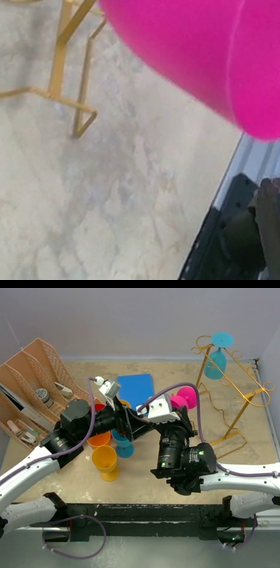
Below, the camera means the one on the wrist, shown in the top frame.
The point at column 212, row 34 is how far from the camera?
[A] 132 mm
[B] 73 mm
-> [A] 132 mm
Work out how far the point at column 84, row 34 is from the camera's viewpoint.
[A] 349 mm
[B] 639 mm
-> [B] 639 mm
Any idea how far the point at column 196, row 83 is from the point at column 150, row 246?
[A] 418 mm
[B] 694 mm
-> [A] 418 mm
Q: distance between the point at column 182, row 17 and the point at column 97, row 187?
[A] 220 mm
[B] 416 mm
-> [B] 416 mm
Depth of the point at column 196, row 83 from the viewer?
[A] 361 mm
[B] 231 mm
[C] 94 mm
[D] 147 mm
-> [D] 147 mm
